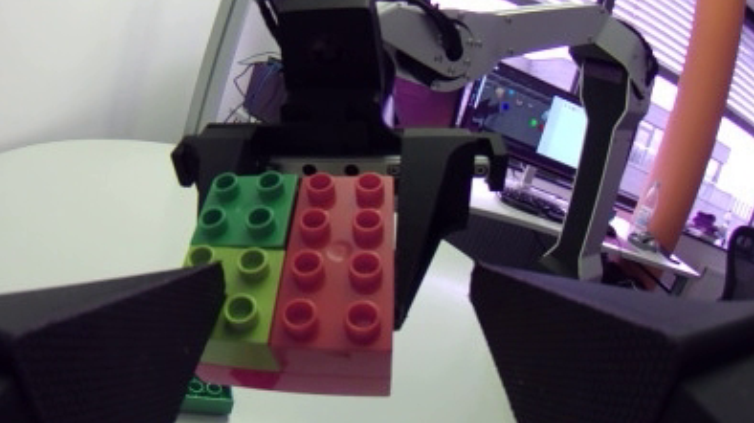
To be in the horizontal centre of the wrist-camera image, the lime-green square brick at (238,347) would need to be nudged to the right.
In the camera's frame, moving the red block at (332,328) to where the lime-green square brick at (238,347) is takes 1.0 inches left, 0.2 inches down and 0.0 inches back.
